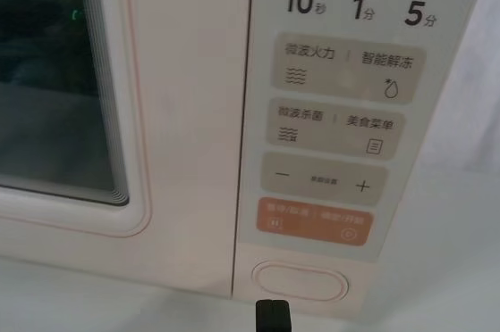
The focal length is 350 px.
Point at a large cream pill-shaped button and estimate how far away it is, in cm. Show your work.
Location: (287, 279)
Endpoints: (252, 274), (348, 289)
Span in pixels = √((348 - 252)² + (289 - 274)²) = 97 px
Physical span ≈ 5.7 cm
Depth = focal length × physical span / span in pixels = 350 × 5.7 / 97 = 20.6 cm
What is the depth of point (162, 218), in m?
0.20
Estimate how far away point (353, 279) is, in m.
0.20
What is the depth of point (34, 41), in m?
0.16
